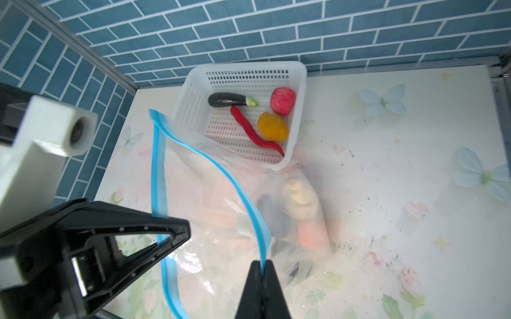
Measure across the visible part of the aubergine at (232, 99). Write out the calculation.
True size ≈ 15.2 cm
Opposite edges: (207, 99), (254, 99)
Size in pixels = 254 - 207 = 47 px
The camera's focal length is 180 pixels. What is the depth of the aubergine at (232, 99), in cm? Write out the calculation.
Distance = focal length × true size / size in pixels = 180 × 15.2 / 47 = 58.2 cm
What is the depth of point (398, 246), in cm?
36.6
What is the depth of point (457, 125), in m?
0.404
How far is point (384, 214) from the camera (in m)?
0.389
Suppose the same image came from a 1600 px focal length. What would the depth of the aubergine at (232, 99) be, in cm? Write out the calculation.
Distance = focal length × true size / size in pixels = 1600 × 15.2 / 47 = 517.4 cm
